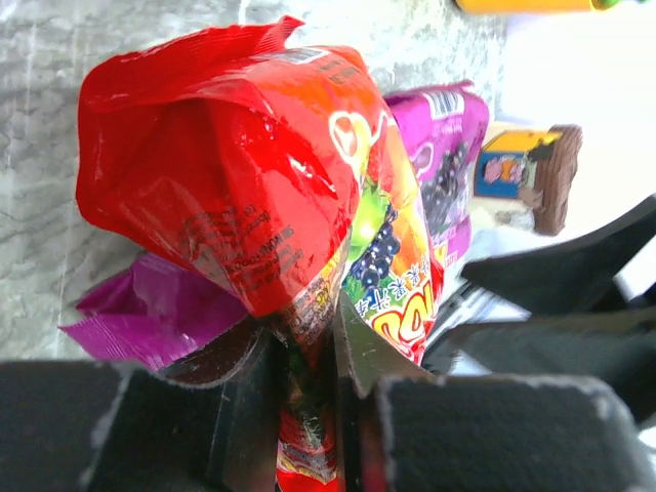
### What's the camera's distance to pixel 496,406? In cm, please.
That's 3.2 centimeters.

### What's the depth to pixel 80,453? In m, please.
Close to 0.031 meters.

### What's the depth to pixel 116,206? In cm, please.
The depth is 11.3 centimeters.

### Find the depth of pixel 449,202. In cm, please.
33.0 centimeters or so.

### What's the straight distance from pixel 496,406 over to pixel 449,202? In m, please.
That's roughly 0.315 meters.

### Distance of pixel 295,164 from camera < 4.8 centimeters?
nope

